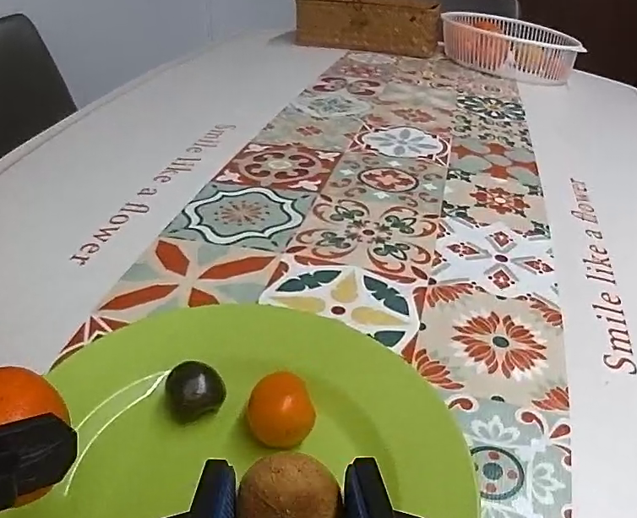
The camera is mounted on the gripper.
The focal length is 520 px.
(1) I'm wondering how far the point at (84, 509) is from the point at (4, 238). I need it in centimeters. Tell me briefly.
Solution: The point at (4, 238) and the point at (84, 509) are 28.6 cm apart.
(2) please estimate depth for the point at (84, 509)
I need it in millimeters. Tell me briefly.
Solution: The estimated depth of the point at (84, 509) from the camera is 192 mm.
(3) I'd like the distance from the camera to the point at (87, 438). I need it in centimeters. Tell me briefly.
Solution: The point at (87, 438) is at a depth of 22.0 cm.
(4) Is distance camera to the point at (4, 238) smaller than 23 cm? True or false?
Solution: False
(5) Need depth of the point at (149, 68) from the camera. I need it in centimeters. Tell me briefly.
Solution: Seen from the camera, the point at (149, 68) lies at a depth of 153.3 cm.
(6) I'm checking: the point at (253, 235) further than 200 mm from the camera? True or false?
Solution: True
